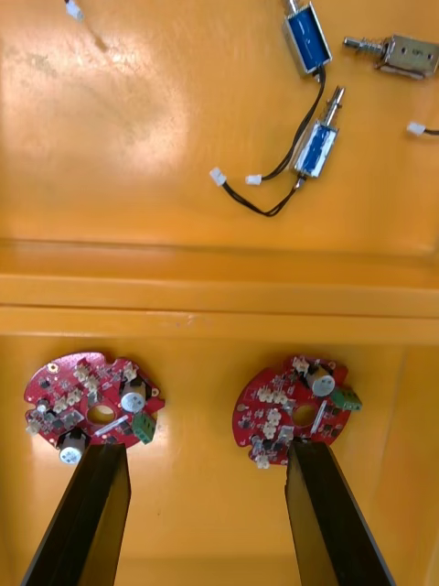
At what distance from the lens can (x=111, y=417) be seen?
262mm

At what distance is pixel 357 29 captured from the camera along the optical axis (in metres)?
0.200

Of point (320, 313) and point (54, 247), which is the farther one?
point (54, 247)

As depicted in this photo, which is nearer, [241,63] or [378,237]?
[241,63]

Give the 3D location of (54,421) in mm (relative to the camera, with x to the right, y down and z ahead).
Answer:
(-110, 97, 251)

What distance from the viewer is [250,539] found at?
0.302 metres

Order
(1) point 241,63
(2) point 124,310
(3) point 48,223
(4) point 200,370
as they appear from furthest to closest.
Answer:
(4) point 200,370, (3) point 48,223, (1) point 241,63, (2) point 124,310

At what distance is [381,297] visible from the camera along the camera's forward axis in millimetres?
178

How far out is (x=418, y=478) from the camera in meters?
0.245

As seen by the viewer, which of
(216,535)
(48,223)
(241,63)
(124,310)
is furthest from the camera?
(216,535)

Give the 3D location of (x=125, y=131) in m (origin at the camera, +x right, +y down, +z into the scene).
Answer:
(-0.050, -0.090, 0.211)

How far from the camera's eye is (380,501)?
288mm

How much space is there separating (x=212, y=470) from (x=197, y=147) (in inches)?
9.30

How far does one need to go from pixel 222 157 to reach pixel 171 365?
143mm

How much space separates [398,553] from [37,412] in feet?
0.929

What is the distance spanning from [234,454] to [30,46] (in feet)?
0.982

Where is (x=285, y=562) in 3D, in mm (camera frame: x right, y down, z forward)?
(66, 244, 311)

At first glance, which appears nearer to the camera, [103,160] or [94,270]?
[94,270]

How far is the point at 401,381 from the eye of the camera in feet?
0.860

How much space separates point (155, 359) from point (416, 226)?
0.642 ft

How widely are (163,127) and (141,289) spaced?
0.102 m

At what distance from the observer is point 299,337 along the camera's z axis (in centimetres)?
18.2

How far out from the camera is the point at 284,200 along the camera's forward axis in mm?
223
